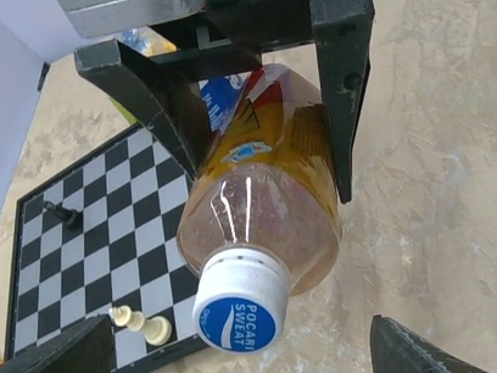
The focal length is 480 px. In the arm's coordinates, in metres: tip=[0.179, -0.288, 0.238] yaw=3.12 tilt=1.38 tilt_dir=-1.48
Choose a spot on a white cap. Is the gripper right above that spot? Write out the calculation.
White cap: at (240, 304)
Spot straight below the gripper: (245, 333)
Error right in the picture ~ 0.003 m
Error up in the picture ~ 0.007 m
Picture right, in the arm's axes = (cos(yaw), sin(yaw)) = (cos(3.12), sin(3.12)) = (-1.000, 0.022)
Picture up, in the arm's axes = (-sin(yaw), cos(yaw)) = (-0.022, -1.000)
Move = error right * picture right + error up * picture up = 0.003 * (-1.000, 0.022) + 0.007 * (-0.022, -1.000) = (-0.003, -0.007) m
Target = tip + move = (0.179, -0.288) + (-0.003, -0.007) = (0.176, -0.295) m
Length of the move = sqrt((-0.003)**2 + (-0.007)**2) = 0.008 m
Lined up (within 0.02 m)? 0.008 < 0.02, so yes
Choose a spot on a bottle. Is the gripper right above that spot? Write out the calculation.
Bottle: at (260, 229)
Spot straight below the gripper: (245, 333)
Error right in the picture ~ 0.006 m
Error up in the picture ~ 0.037 m
Picture right, in the arm's axes = (cos(yaw), sin(yaw)) = (cos(3.12), sin(3.12)) = (-1.000, 0.022)
Picture up, in the arm's axes = (-sin(yaw), cos(yaw)) = (-0.022, -1.000)
Move = error right * picture right + error up * picture up = 0.006 * (-1.000, 0.022) + 0.037 * (-0.022, -1.000) = (-0.007, -0.037) m
Target = tip + move = (0.179, -0.288) + (-0.007, -0.037) = (0.172, -0.325) m
Length of the move = sqrt((-0.007)**2 + (-0.037)**2) = 0.038 m
Lined up (within 0.02 m)? 0.038 >= 0.02, so no
